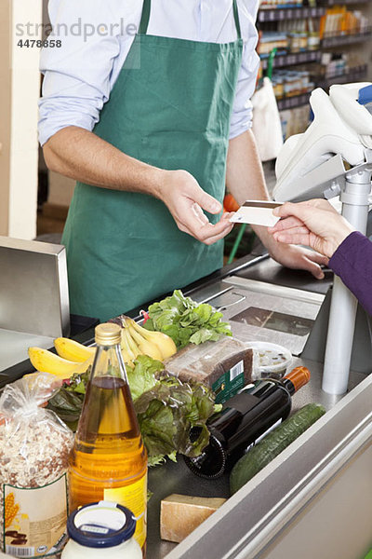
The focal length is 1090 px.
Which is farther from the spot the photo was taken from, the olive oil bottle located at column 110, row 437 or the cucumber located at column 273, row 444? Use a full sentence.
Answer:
Depth comparison of the olive oil bottle located at column 110, row 437 and the cucumber located at column 273, row 444: the farther is the cucumber.
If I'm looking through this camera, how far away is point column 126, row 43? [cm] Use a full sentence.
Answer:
In this image, the depth of point column 126, row 43 is roughly 245.5 centimeters.
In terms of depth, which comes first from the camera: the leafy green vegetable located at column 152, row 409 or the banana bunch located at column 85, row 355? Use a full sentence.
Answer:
Comparing the leafy green vegetable located at column 152, row 409 with the banana bunch located at column 85, row 355, the nearer to the camera is the leafy green vegetable.
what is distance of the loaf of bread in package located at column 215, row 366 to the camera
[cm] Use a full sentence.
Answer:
From the viewpoint of this photo, the loaf of bread in package located at column 215, row 366 is 178.0 centimeters away.
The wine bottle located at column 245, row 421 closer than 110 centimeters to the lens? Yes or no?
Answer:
no
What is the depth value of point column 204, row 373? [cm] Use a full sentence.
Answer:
The estimated depth of point column 204, row 373 from the camera is 175.8 centimeters.
